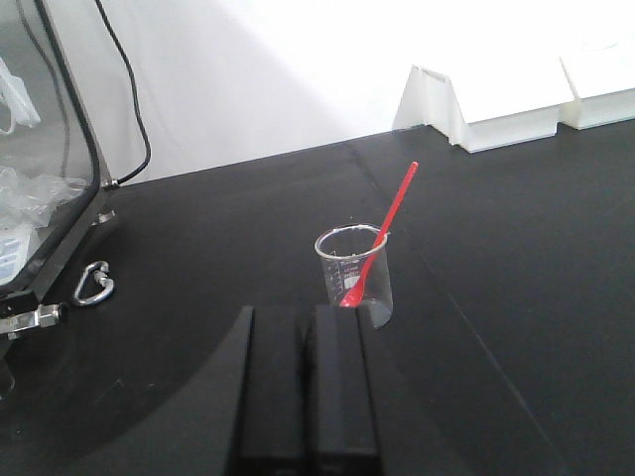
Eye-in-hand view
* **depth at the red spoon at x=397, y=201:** 39.9 cm.
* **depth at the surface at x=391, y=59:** 86.4 cm.
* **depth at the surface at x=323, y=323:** 10.3 cm.
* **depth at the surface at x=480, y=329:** 37.7 cm.
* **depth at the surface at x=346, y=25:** 83.4 cm.
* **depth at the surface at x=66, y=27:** 80.1 cm.
